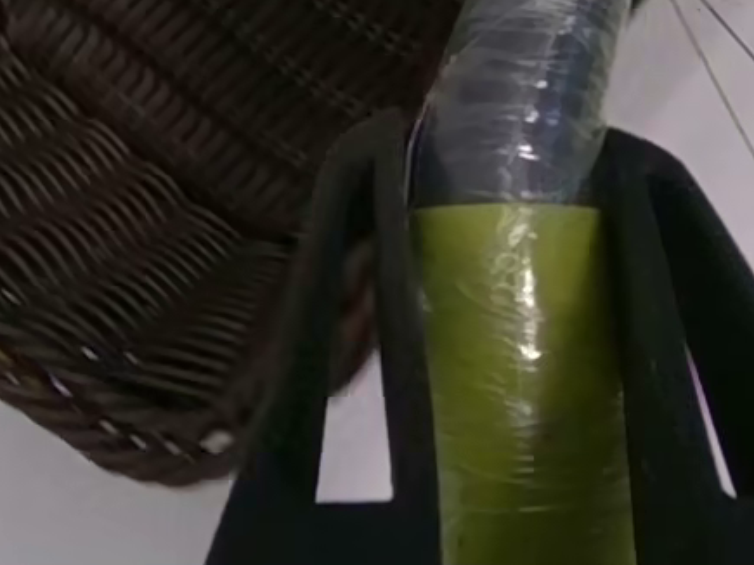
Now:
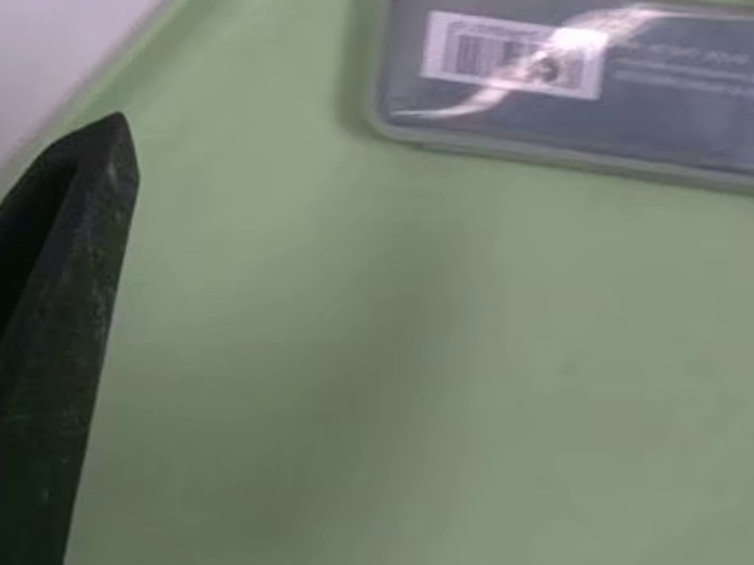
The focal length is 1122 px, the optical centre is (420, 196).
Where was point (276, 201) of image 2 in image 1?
out of view
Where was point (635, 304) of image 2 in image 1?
out of view
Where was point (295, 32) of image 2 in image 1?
out of view
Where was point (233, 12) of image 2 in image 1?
out of view
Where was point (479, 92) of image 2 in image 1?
out of view
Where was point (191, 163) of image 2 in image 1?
out of view
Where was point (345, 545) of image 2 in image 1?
out of view
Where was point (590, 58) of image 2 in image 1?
out of view
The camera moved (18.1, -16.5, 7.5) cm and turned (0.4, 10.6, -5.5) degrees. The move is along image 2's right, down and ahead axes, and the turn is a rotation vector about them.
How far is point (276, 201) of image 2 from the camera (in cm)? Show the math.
Same point in image 1: out of view, so can't triangulate
Estimated depth ≈ 23.4 cm
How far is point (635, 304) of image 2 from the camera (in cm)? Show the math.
Same point in image 1: out of view, so can't triangulate
Estimated depth ≈ 22.8 cm
